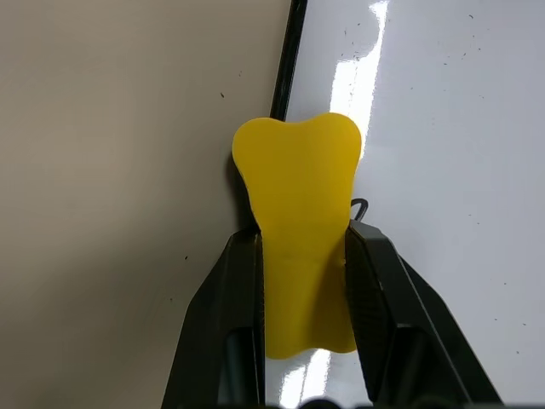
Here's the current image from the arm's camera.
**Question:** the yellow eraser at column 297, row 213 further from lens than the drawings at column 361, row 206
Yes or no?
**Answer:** no

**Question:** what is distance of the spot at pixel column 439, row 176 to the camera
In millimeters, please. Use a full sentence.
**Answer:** The distance from the camera to the spot at pixel column 439, row 176 is 114 mm.

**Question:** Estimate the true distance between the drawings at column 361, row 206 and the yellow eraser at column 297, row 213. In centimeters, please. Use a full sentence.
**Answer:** The vector from the drawings at column 361, row 206 to the yellow eraser at column 297, row 213 has a length of 3.2 cm.

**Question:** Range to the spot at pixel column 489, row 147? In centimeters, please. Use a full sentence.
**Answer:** Looking through the camera, the spot at pixel column 489, row 147 is about 11.5 cm away.

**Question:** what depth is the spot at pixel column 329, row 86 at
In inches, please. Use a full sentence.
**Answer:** The spot at pixel column 329, row 86 has a depth from the camera of 4.2 in.

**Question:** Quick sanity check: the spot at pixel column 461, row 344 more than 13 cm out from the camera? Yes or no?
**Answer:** no

